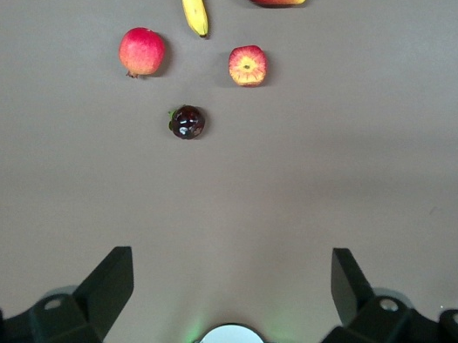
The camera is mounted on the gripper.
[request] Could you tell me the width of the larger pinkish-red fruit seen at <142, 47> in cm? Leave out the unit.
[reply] 7.6
